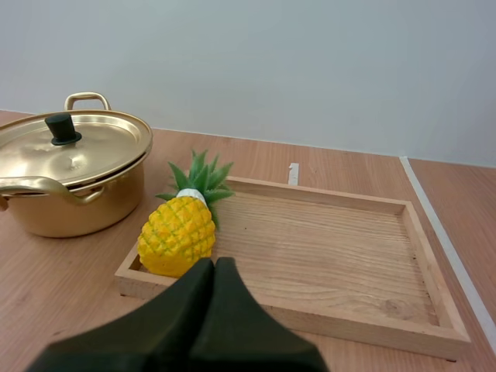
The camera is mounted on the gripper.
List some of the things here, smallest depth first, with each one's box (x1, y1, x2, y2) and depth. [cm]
1. yellow toy pineapple: [138, 151, 233, 277], 21.9 cm
2. gold pot: [0, 92, 152, 237], 26.4 cm
3. wooden tray: [115, 177, 470, 360], 27.1 cm

